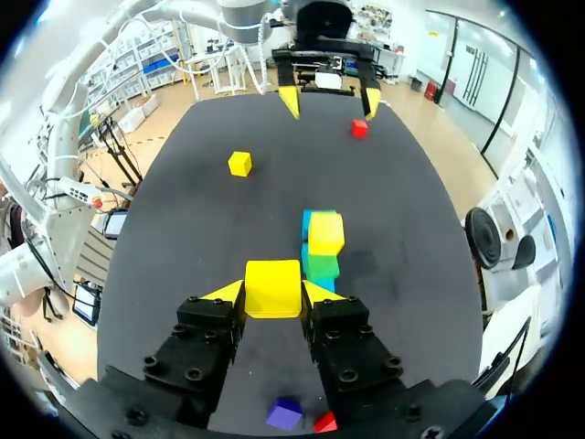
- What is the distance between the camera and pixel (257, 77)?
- 2.736 metres
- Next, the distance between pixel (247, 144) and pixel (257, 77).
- 3.229 metres
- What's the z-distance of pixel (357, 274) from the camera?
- 0.234 metres
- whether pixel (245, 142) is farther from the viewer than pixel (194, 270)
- Yes
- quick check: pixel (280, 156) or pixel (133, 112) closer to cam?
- Pixel (280, 156)
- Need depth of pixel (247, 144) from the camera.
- 0.388 metres
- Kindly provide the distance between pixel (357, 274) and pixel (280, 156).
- 0.252 metres
